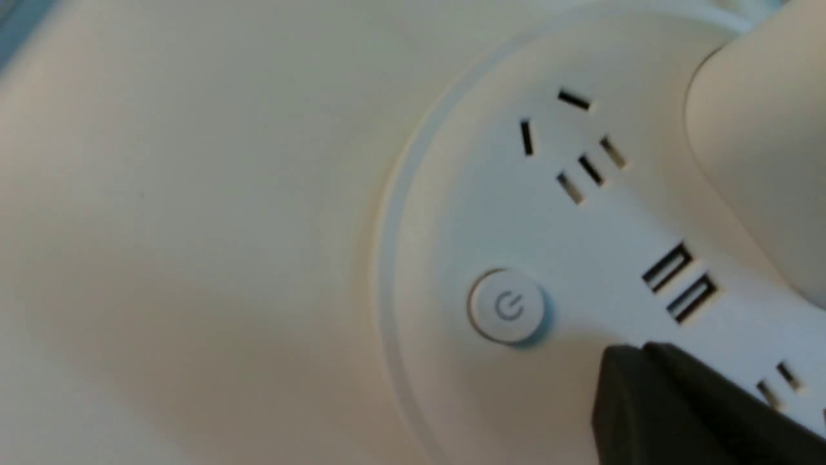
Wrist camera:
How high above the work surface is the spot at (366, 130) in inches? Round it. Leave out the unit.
0
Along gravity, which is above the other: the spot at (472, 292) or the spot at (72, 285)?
spot at (472, 292)
